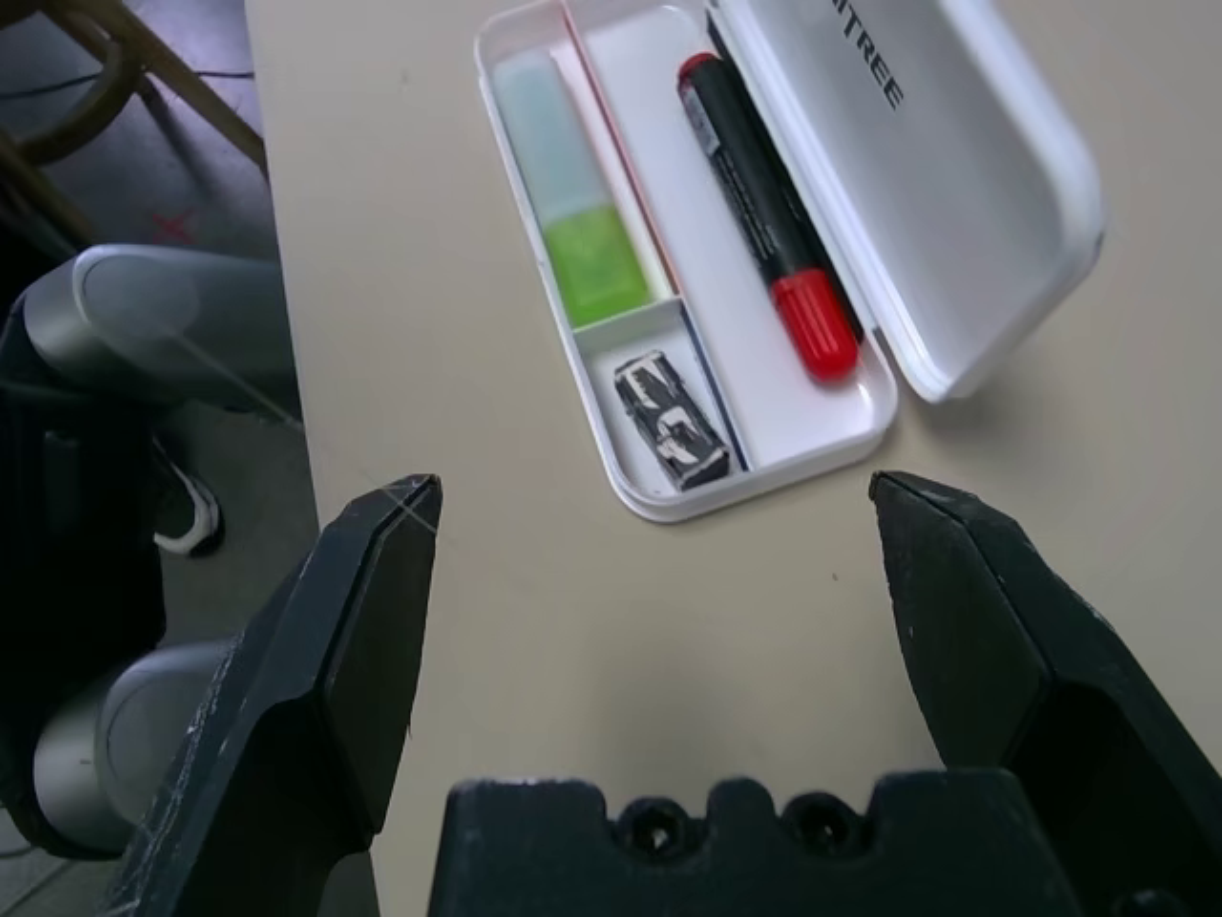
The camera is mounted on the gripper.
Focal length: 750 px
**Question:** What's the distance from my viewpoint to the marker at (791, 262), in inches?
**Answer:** Depth: 9.0 inches.

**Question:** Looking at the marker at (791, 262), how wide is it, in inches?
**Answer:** I'd estimate 0.6 inches.

